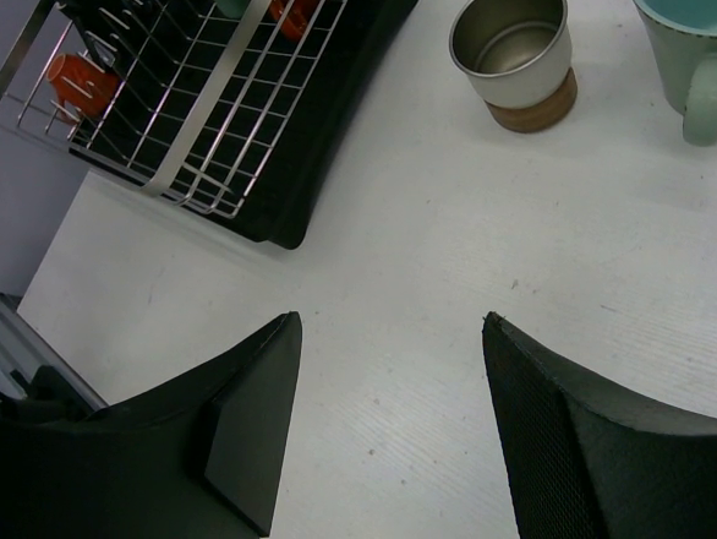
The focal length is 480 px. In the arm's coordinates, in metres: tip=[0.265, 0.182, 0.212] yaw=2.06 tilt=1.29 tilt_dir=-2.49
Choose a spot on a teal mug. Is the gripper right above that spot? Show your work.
Teal mug: at (706, 3)
Where the gripper would land: (538, 377)
Gap right in the image ≈ 0.135 m
Gap up in the image ≈ 0.209 m
Image right, in the arm's axes = (cos(yaw), sin(yaw)) = (cos(2.06), sin(2.06)) = (-0.470, 0.883)
Image up, in the arm's axes = (-sin(yaw), cos(yaw)) = (-0.883, -0.470)
Move = gap right * image right + gap up * image up = 0.135 * (-0.470, 0.883) + 0.209 * (-0.883, -0.470) = (-0.248, 0.021) m
New position = tip + move = (0.265, 0.182) + (-0.248, 0.021) = (0.017, 0.203) m
Distance to move = sqrt((-0.248)^2 + 0.021^2) = 0.249 m
Lined up (within 0.02 m)? 0.249 >= 0.02, so no
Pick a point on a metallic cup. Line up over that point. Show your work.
Metallic cup: at (510, 43)
Where the gripper would land: (538, 377)
Gap right in the image ≈ 0.015 m (measured parallel to the ground, though from here the point appears left of the landing spot)
Gap up in the image ≈ 0.240 m
Image right, in the arm's axes = (cos(yaw), sin(yaw)) = (cos(2.06), sin(2.06)) = (-0.470, 0.883)
Image up, in the arm's axes = (-sin(yaw), cos(yaw)) = (-0.883, -0.470)
Move = gap right * image right + gap up * image up = 0.015 * (-0.470, 0.883) + 0.240 * (-0.883, -0.470) = (-0.219, -0.100) m
New position = tip + move = (0.265, 0.182) + (-0.219, -0.100) = (0.046, 0.082) m
Distance to move = sqrt((-0.219)^2 + (-0.100)^2) = 0.241 m
Lined up to begin with (within 0.02 m)? 0.241 >= 0.02, so no
